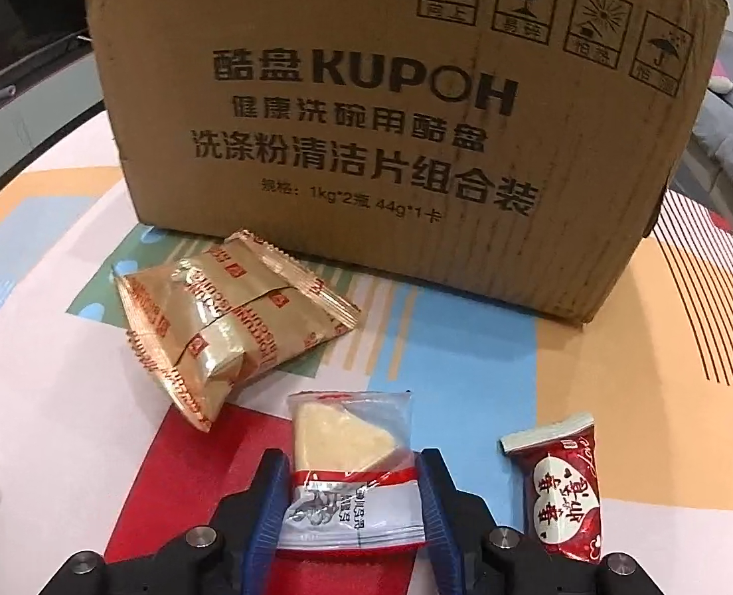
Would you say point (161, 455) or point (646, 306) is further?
point (646, 306)

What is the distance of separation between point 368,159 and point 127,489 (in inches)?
5.62

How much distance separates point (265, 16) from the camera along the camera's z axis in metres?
0.11

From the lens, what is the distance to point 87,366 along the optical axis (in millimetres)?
144

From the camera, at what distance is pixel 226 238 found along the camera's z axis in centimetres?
18.9

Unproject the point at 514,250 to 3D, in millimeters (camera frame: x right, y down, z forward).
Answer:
(57, -19, 150)

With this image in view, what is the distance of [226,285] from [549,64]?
0.397 ft

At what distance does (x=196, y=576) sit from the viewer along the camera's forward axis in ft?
0.19

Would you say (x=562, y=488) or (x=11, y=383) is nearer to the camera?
(x=562, y=488)

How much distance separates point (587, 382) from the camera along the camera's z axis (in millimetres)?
151

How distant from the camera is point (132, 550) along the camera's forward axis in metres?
0.10

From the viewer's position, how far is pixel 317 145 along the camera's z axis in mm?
141

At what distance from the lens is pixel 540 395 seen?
5.73 inches

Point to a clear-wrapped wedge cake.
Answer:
(349,458)

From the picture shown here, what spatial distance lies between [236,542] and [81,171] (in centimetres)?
32.7

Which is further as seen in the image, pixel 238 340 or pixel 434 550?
pixel 238 340

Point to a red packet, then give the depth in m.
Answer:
[562,491], 0.101 m

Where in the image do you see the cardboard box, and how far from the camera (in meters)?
(399,111), 0.124 meters

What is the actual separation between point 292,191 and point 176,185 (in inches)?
2.36

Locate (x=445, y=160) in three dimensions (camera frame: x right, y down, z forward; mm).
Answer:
(27, -47, 133)
